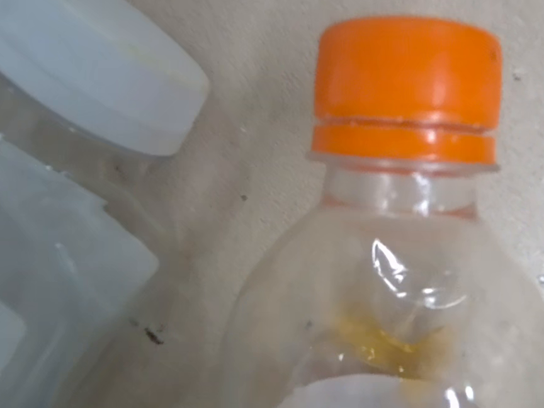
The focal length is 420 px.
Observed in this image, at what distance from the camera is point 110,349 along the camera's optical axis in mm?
142

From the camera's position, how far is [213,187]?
4.95 inches

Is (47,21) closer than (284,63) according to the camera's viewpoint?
Yes

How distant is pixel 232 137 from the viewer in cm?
12.2

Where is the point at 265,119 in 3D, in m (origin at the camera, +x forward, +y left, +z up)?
(0.119, 0.001, 0.021)

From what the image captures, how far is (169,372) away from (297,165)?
0.07 meters

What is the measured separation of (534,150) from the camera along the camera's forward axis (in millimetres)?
98

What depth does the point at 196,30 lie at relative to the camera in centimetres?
12.2

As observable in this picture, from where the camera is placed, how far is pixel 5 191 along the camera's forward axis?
0.10m

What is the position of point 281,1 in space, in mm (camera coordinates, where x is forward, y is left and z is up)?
(114, -4, 47)

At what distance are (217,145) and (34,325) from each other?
0.185 feet

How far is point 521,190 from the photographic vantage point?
100 millimetres

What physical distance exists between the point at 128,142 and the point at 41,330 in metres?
0.04

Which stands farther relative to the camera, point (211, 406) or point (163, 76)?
point (211, 406)

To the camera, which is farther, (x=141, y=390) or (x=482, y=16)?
(x=141, y=390)

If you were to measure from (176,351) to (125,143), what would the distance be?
0.219 feet

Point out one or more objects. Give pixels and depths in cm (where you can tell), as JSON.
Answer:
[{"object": "orange cap", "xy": [408, 75]}, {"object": "white cap", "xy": [84, 55], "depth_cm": 8.6}]

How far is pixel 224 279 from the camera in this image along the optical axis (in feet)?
0.42
